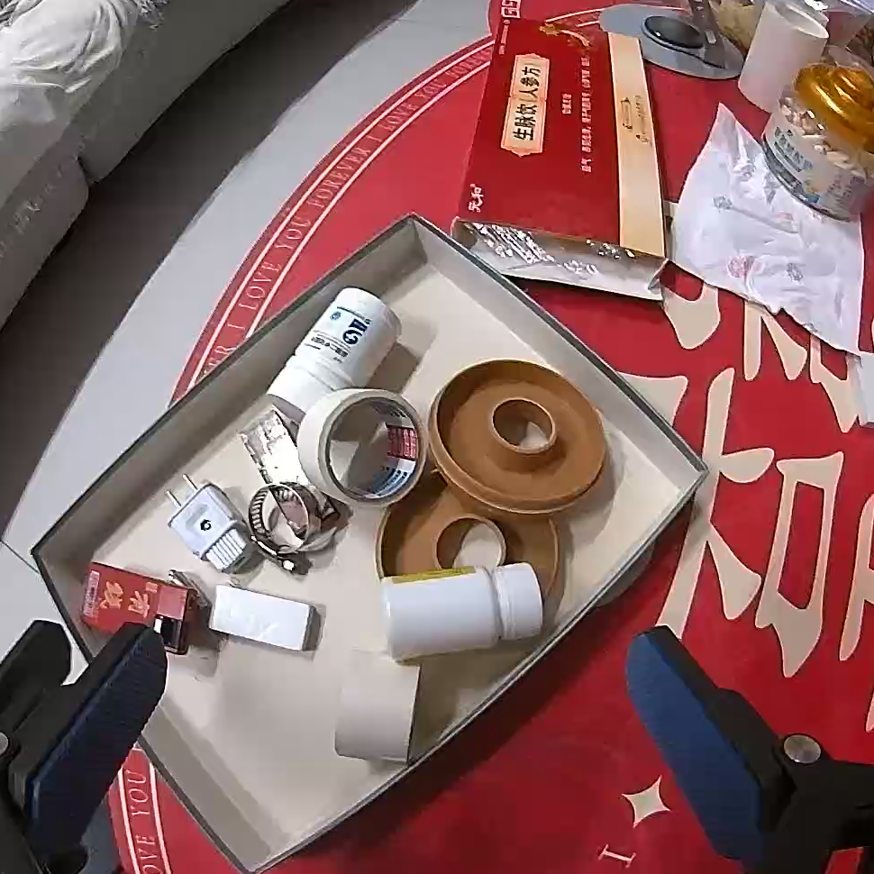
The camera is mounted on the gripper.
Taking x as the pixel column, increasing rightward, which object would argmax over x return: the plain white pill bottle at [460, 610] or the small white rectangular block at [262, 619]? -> the plain white pill bottle
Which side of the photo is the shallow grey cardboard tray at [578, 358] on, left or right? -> right
